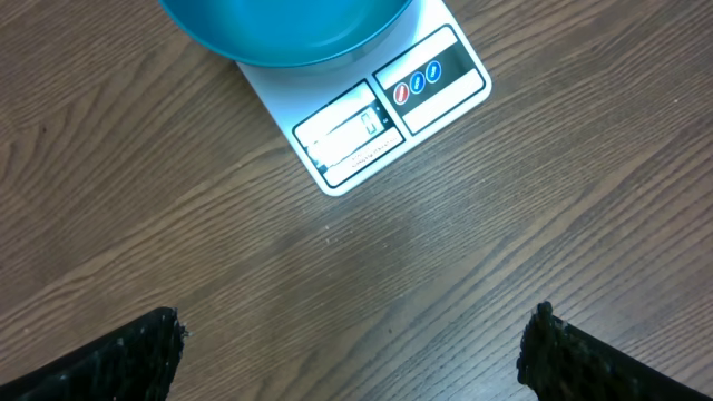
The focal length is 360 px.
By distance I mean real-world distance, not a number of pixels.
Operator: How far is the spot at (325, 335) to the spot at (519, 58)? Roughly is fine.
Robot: 269 mm
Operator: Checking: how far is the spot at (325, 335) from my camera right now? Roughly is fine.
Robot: 291 mm
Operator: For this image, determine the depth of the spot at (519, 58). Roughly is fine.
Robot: 283 mm
